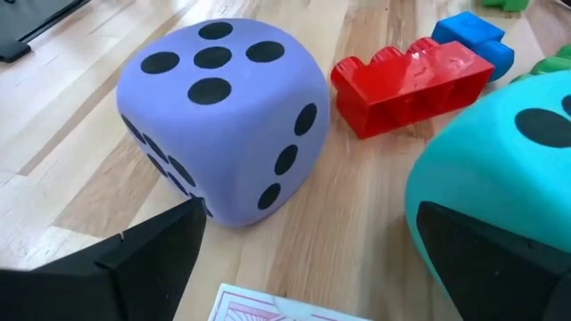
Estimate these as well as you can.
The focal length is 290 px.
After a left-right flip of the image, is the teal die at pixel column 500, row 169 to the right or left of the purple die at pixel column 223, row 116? left
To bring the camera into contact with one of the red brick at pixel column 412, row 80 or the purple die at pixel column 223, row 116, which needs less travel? the purple die
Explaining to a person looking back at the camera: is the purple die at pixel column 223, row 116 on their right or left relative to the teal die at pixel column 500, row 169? right
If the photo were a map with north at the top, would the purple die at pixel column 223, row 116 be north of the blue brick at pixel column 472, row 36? no
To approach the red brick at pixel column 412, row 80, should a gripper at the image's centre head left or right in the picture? right
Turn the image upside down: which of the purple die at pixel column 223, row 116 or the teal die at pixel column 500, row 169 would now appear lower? the purple die
